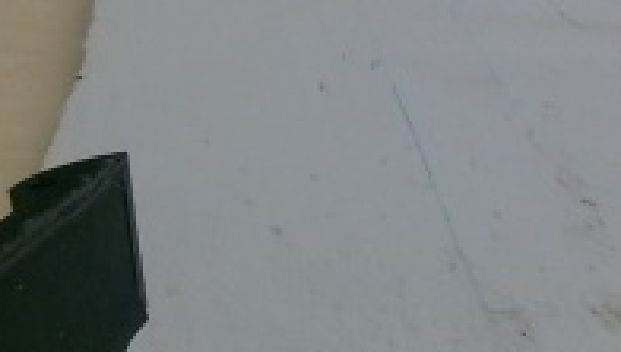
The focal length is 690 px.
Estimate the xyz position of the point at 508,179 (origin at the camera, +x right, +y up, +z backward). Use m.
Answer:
(0.078, -0.001, -0.263)

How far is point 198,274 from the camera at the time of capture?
214 millimetres

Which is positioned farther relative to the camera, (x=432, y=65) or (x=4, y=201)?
(x=432, y=65)

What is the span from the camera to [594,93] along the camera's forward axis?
0.320 metres

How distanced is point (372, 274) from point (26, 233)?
158mm

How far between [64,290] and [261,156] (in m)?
0.184

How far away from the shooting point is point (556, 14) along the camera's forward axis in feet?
1.258

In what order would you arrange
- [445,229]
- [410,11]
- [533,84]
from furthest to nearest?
1. [410,11]
2. [533,84]
3. [445,229]

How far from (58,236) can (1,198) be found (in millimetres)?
194

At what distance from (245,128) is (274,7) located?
0.332ft

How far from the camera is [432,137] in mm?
278

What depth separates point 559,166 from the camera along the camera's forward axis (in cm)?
27.2

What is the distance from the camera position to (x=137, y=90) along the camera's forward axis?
282 millimetres

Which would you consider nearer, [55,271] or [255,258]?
[55,271]

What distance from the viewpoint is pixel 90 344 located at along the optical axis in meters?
0.082

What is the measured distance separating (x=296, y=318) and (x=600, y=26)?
27.4 centimetres

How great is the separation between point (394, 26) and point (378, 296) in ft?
0.580

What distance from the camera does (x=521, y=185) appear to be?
0.260 meters

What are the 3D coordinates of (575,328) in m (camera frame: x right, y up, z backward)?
(0.083, -0.048, -0.209)

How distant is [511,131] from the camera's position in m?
0.287

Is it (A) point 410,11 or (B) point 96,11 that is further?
(A) point 410,11

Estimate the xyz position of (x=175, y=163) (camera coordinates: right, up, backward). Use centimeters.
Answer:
(-4.7, 0.5, -25.1)

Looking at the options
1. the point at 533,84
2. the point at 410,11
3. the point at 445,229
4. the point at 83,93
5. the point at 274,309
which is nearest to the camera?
the point at 274,309
